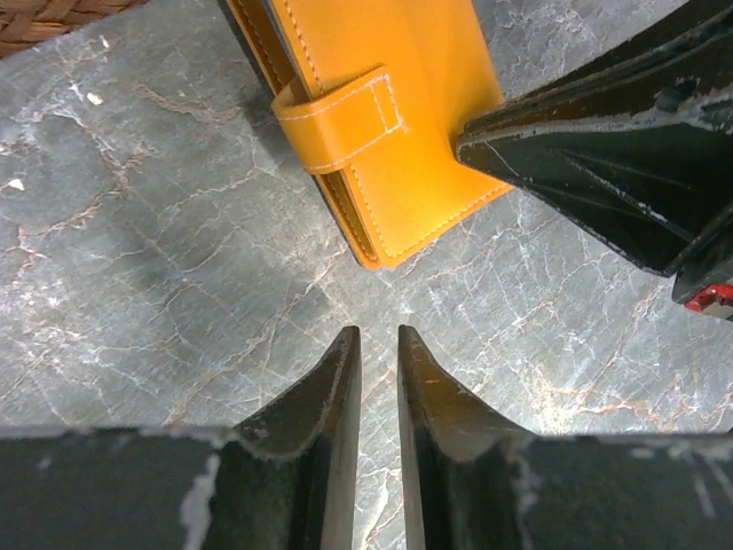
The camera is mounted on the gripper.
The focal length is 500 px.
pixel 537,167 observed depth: 15.7cm
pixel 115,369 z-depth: 15.4cm
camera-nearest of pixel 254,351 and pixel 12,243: Pixel 12,243
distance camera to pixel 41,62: 13.5cm
